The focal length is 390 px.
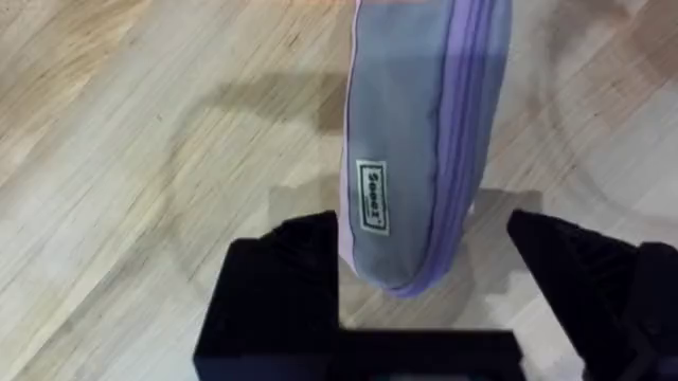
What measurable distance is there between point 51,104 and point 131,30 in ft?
0.24

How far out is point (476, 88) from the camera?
17.7 cm

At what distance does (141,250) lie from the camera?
0.888 ft

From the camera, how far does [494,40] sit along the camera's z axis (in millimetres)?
177

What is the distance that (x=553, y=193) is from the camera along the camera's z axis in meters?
0.26

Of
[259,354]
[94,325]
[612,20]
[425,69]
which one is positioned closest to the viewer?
[259,354]

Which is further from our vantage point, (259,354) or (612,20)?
(612,20)

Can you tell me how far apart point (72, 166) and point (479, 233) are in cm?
28.2

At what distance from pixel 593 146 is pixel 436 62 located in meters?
0.15

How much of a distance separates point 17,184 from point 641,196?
424 mm

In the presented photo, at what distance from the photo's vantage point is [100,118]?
10.18 inches

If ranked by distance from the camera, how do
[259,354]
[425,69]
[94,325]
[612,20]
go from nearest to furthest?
[259,354], [425,69], [612,20], [94,325]

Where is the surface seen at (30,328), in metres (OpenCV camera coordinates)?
(-0.222, 0.098, 0.280)

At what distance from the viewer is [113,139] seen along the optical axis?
260 millimetres

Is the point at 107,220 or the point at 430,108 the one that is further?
the point at 107,220

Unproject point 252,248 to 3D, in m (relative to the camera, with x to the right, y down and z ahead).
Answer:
(-0.028, 0.018, 0.129)

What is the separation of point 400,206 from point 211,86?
153 mm

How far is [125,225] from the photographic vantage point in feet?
0.88

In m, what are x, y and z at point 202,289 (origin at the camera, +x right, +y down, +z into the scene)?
(-0.094, 0.067, 0.274)

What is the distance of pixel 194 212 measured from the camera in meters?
0.27

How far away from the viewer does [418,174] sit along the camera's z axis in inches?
7.37

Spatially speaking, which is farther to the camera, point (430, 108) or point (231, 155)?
point (231, 155)

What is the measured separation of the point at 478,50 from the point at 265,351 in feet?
0.51
